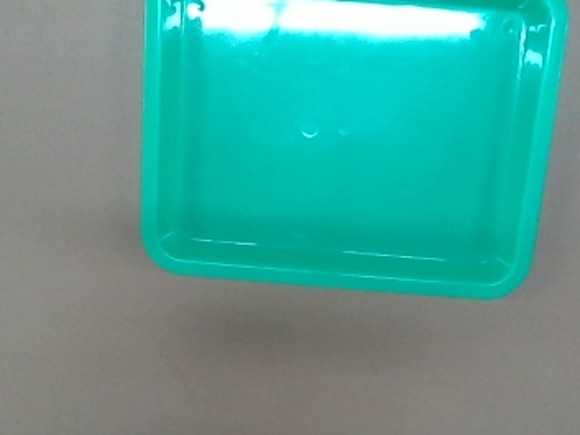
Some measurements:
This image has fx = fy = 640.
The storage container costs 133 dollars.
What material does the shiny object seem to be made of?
It seems to be made of smooth, glossy plastic.
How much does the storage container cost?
133 dollars
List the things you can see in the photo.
A green tray and a grey surface
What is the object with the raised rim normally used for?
Holding or carrying small items
I want to know how far the green tray at (349, 123) is from the camera. (Unit: cm) Round it.
55 cm
distance camera the spot at (130, 86)
(Unit: cm) Round it.
55 cm
how far the spot at (86, 407) from the green tray at (349, 123)
(Unit: cm) Round it.
37 cm
